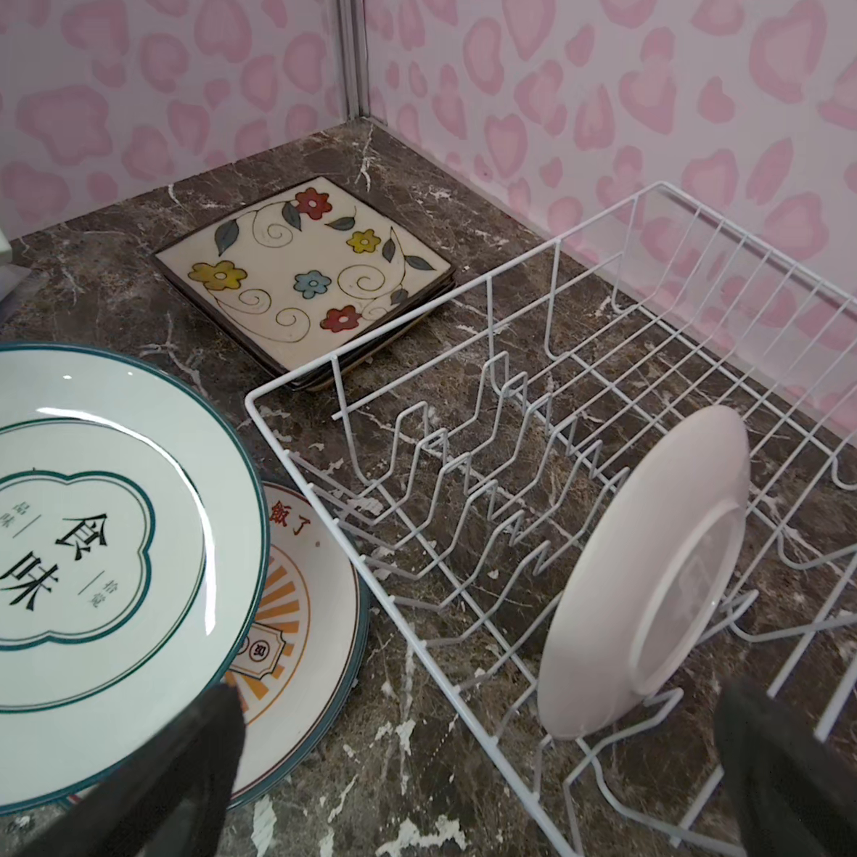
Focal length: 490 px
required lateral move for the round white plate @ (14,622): Left.
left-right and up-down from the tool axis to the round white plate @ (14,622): 214 millimetres to the left and 90 millimetres down.
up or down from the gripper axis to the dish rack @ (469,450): Down.
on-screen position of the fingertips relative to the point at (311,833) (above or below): Above.
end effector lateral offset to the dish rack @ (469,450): 2 millimetres to the left.
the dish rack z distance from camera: 431 millimetres.
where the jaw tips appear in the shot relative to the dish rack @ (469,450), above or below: Below.
